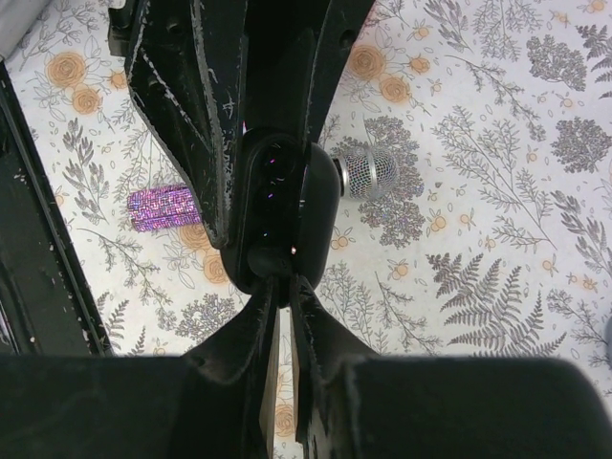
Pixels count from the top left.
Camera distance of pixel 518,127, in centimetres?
Its depth is about 42.5 centimetres.
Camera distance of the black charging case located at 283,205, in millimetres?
I'd estimate 152 millimetres.
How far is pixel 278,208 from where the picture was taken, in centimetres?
I'd say 15.2 centimetres.
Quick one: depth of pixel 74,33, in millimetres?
412 millimetres or so.
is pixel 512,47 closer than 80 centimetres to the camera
Yes.
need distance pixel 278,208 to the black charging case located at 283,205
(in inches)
Roughly 0.1 inches in a straight line.
